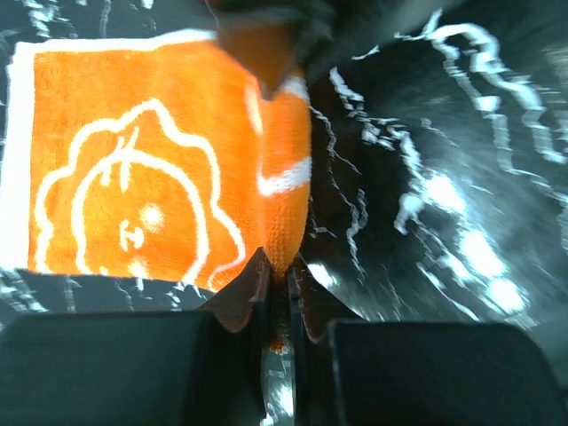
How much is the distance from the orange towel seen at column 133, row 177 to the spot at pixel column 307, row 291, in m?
0.14 m

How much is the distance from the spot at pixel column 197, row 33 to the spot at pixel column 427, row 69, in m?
0.12 m

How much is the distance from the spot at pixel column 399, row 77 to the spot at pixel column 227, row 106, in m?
0.09 m

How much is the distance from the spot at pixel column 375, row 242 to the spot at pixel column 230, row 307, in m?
0.12 m

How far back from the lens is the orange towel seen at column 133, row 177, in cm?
20 cm

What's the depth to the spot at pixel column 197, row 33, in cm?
19 cm

